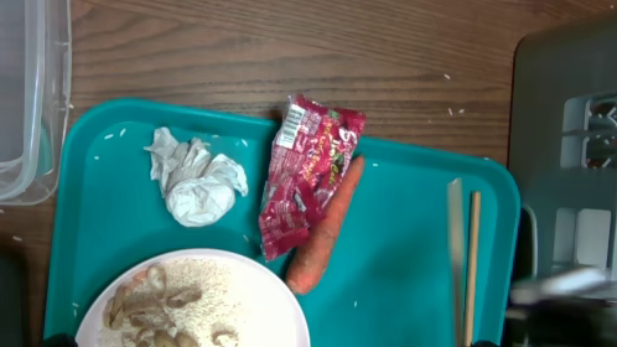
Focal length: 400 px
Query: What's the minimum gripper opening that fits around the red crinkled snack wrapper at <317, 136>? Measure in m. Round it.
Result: About 0.06 m
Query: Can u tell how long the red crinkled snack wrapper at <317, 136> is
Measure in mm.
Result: About 128 mm
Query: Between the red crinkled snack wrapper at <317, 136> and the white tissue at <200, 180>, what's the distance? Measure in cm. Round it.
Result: About 10 cm
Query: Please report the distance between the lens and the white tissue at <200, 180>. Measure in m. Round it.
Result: About 0.30 m
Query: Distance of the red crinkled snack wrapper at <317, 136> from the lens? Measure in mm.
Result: About 317 mm
